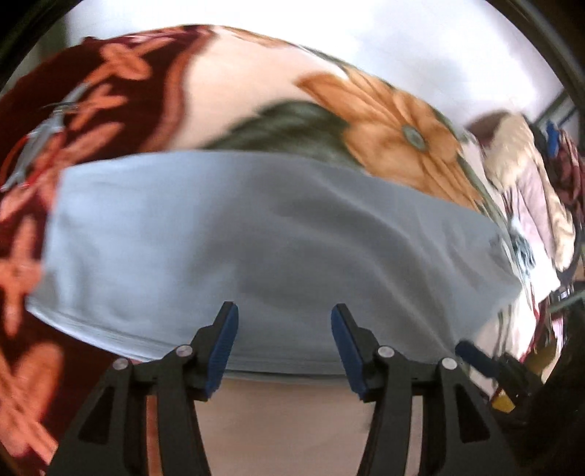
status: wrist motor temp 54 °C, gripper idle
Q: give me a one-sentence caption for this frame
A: A dark two-fingered gripper hovers over a grey-blue cloth laid out on a floral-patterned fabric.
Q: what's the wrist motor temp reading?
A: 54 °C
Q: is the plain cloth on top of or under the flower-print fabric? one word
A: On
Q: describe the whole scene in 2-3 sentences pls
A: A plain grey-blue cloth lies spread out over a fabric with large flowers in brown, orange and peach tones. Dark gripper fingers reach in from the bottom edge, and a metallic item that looks like scissors sits at the left. More patterned fabric is bunched up on the right.
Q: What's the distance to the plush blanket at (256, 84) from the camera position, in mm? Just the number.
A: 258
